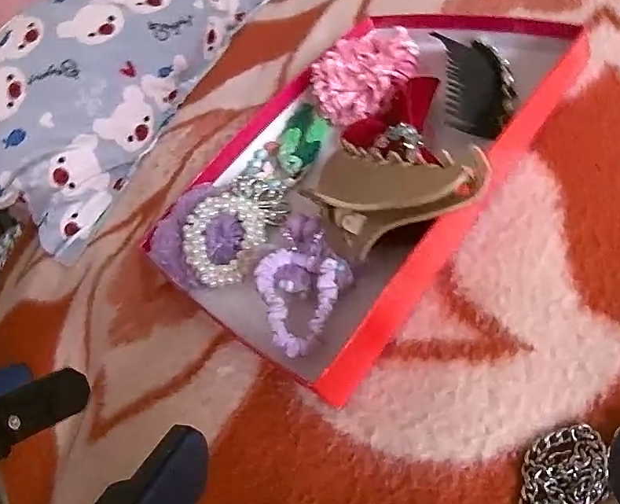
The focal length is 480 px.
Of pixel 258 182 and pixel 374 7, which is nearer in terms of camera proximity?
pixel 258 182

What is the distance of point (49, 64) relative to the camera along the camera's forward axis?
44.6 centimetres

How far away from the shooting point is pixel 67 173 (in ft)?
1.535

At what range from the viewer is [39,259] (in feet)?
1.702

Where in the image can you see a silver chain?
[565, 483]

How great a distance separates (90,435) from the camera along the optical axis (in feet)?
0.827

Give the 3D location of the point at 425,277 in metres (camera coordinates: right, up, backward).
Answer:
(0.054, -0.012, -0.223)

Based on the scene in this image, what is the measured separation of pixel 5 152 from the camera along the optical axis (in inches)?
17.68

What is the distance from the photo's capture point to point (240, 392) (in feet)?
0.809

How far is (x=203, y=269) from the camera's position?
0.298 metres

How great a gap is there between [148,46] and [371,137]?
1.089 ft

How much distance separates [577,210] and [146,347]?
0.267 metres

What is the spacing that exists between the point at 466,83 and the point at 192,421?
0.257 m

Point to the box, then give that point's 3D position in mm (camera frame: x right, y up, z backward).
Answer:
[443, 255], at (64, -1, -229)

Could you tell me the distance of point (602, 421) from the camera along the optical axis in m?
0.155

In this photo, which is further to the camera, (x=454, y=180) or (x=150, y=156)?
(x=150, y=156)

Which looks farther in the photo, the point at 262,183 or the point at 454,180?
the point at 262,183

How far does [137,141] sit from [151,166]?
41 mm

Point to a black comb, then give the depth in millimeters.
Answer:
(467, 90), 281 millimeters

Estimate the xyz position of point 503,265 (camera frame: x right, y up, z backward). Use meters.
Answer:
(0.092, -0.006, -0.218)
